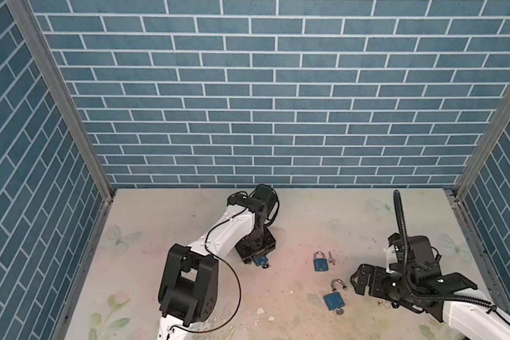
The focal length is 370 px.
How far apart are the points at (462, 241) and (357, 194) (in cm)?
35.0
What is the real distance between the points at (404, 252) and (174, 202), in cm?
78.7
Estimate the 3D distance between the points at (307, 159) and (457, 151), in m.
0.47
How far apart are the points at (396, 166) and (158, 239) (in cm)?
78.4
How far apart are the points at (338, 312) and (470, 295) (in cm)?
41.5
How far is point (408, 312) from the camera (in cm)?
69.8
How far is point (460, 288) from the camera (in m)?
0.60
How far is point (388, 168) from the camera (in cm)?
119.9
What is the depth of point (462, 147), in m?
1.12
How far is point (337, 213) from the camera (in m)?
1.18
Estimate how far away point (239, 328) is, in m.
0.94
